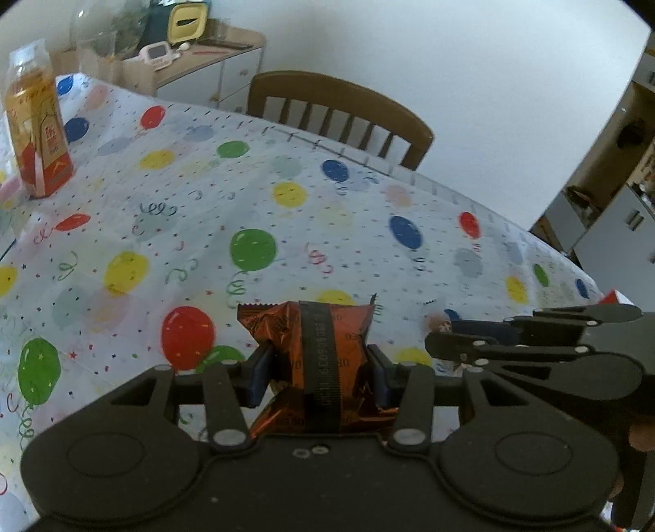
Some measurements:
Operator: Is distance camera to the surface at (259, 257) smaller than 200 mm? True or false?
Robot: false
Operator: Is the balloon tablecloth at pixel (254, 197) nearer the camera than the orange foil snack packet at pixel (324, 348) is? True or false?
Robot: false
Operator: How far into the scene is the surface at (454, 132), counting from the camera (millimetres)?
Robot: 928 mm
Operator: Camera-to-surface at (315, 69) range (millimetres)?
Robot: 858 mm
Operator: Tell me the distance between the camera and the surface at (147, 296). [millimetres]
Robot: 210 mm
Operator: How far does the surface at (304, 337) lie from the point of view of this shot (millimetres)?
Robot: 128 mm
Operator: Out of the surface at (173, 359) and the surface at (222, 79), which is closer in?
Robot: the surface at (173, 359)
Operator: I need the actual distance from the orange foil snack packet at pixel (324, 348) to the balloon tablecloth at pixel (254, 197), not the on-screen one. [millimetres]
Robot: 235 mm
